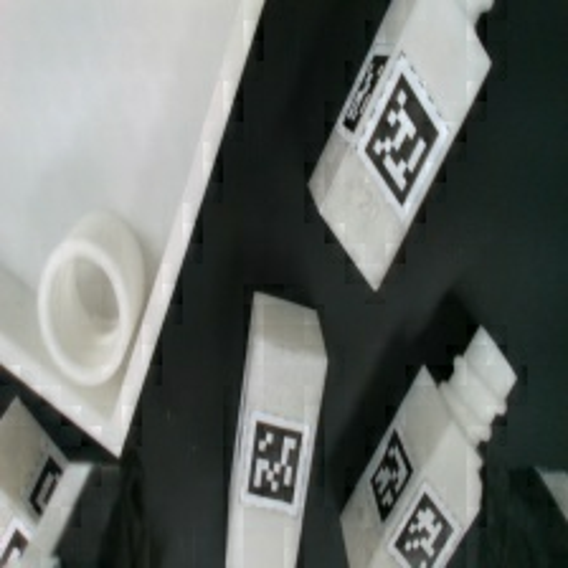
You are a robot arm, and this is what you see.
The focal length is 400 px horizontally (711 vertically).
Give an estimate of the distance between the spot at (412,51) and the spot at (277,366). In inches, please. 3.3 in.
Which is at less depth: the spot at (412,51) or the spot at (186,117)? The spot at (412,51).
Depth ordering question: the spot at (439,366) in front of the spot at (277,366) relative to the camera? No.
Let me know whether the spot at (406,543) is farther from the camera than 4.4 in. Yes.
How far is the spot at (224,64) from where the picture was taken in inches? 5.4 in.
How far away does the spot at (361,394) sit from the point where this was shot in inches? 7.9 in.
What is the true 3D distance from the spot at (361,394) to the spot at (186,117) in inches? 4.3 in.
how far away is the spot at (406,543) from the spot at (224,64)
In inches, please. 5.5 in.
